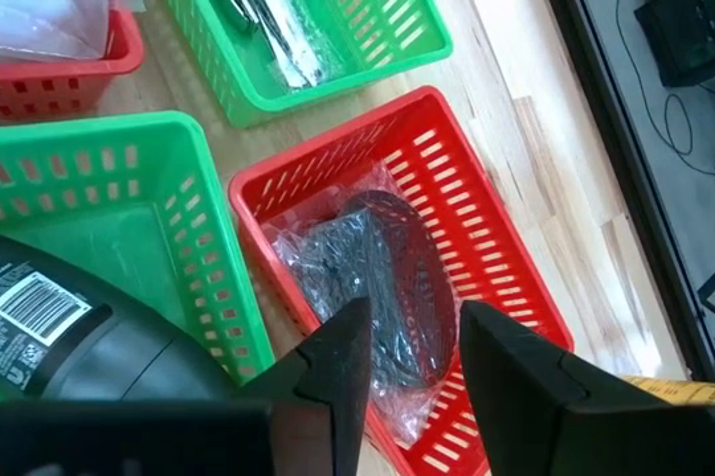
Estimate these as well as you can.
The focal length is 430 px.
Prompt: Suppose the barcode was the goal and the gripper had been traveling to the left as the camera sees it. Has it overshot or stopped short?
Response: stopped short

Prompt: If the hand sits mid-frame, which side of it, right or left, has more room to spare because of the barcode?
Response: right

